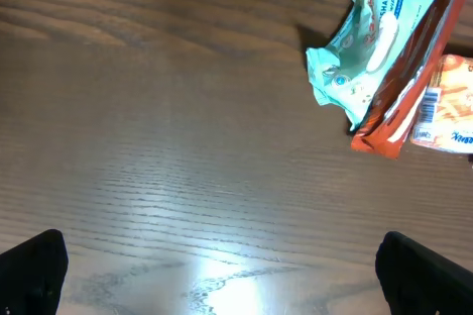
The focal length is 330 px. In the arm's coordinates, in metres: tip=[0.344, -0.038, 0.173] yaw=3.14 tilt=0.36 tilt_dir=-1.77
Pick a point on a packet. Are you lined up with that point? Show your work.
Packet: at (460, 104)
Going straight down, the gripper lands at: (202, 152)
Error right in the image: about 0.199 m
Error up in the image: about 0.042 m
Image right, in the arm's axes = (cos(yaw), sin(yaw)) = (cos(3.14), sin(3.14)) = (-1.000, 0.002)
Image up, in the arm's axes = (-sin(yaw), cos(yaw)) = (-0.002, -1.000)
Move = error right * image right + error up * image up = 0.199 * (-1.000, 0.002) + 0.042 * (-0.002, -1.000) = (-0.199, -0.042) m
Goal = tip + move = (0.344, -0.038) + (-0.199, -0.042) = (0.145, -0.080) m
Length of the move = sqrt((-0.199)^2 + (-0.042)^2) = 0.203 m
Lined up (within 0.02 m)? 0.203 >= 0.02, so no
